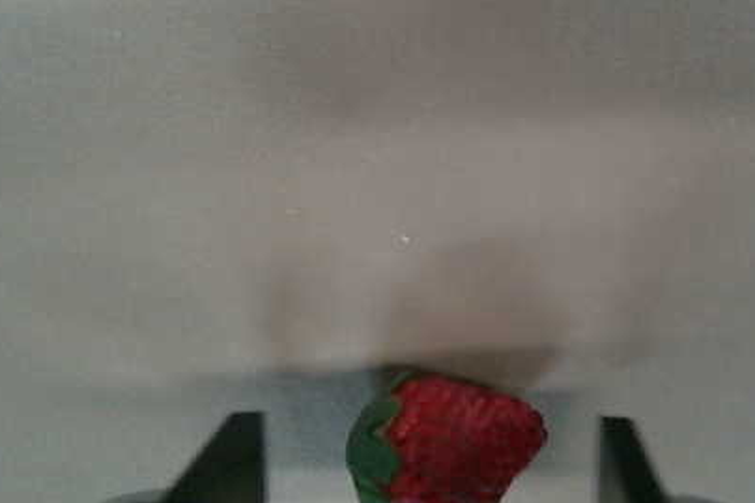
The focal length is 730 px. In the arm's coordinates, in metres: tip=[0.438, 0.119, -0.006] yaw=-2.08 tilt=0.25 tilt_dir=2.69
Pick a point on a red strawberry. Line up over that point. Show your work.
Red strawberry: pixel (440, 447)
Where the gripper would land: (437, 443)
Error right in the image ~ 0.002 m
Error up in the image ~ 0.023 m
Image right, in the arm's axes = (cos(yaw), sin(yaw)) = (cos(-2.08), sin(-2.08)) = (-0.487, -0.873)
Image up, in the arm's axes = (-sin(yaw), cos(yaw)) = (0.873, -0.487)
Move = error right * image right + error up * image up = 0.002 * (-0.487, -0.873) + 0.023 * (0.873, -0.487) = (0.019, -0.013) m
New position = tip + move = (0.438, 0.119) + (0.019, -0.013) = (0.457, 0.106) m
Distance to move = sqrt(0.019**2 + (-0.013)**2) = 0.023 m
Already lined up (within 0.02 m)? 0.023 >= 0.02, so no
